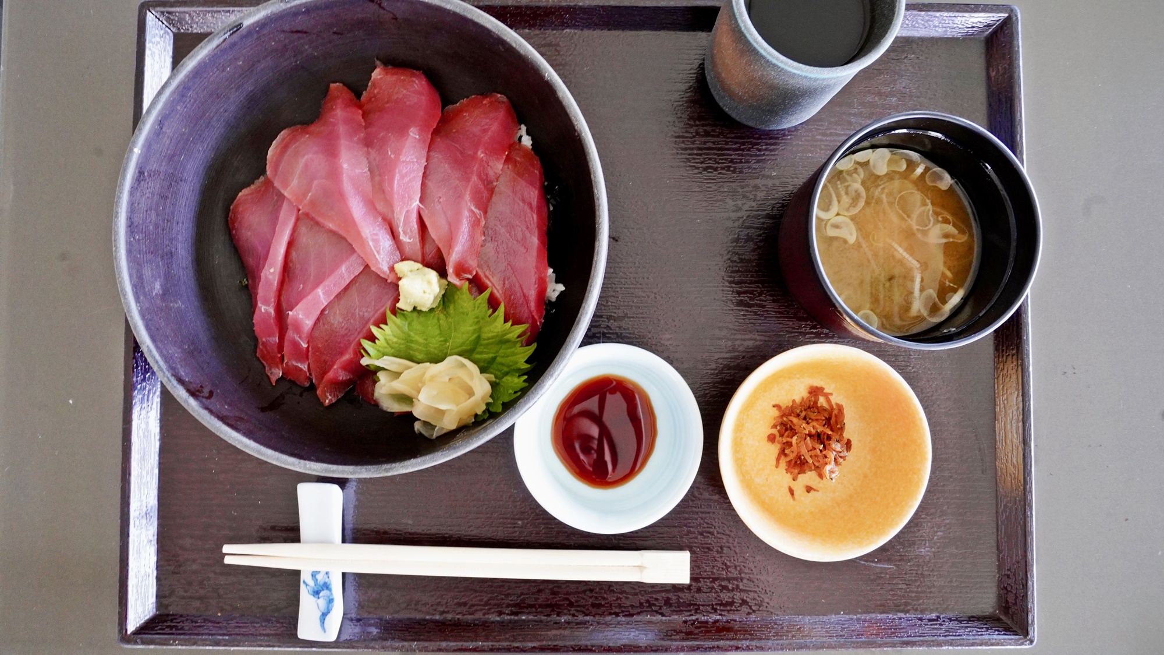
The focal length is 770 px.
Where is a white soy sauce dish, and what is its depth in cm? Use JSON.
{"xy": [655, 470], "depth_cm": 37.5}
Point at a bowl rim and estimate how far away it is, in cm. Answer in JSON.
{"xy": [832, 291], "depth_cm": 33.3}
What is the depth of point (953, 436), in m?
0.39
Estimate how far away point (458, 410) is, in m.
0.33
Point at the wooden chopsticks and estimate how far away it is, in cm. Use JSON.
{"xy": [467, 560], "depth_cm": 36.3}
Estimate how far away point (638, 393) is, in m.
0.38
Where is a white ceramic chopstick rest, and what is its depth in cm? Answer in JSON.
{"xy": [320, 581], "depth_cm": 36.8}
